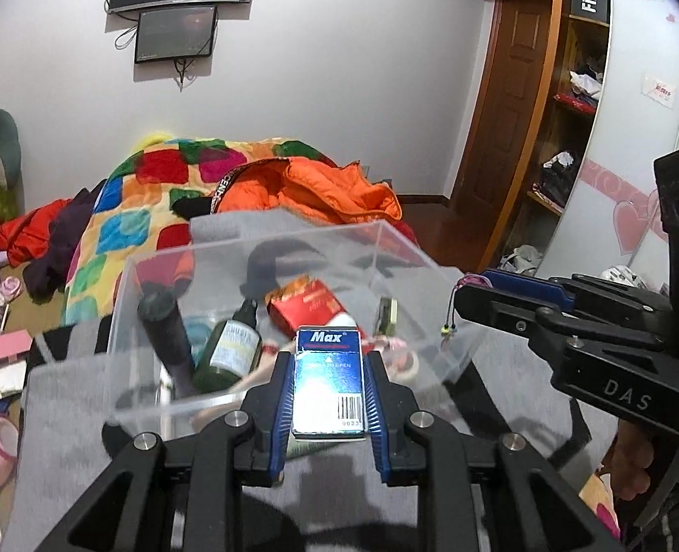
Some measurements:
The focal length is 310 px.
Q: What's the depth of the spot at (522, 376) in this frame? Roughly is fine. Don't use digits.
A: ten inches
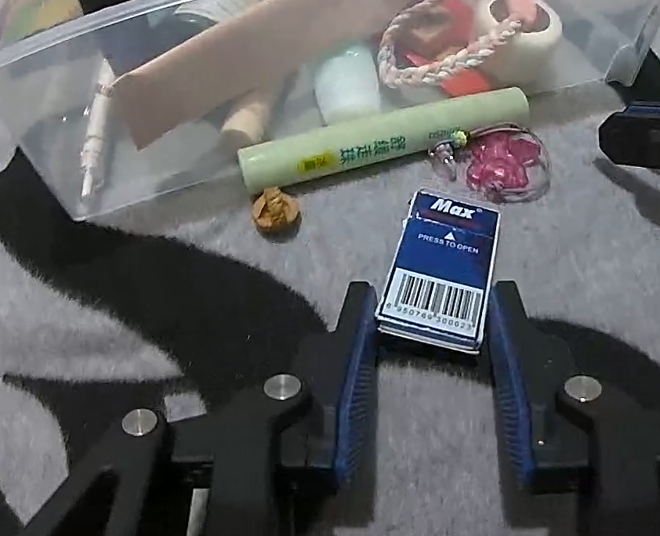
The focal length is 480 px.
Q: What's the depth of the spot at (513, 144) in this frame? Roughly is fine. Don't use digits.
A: six inches
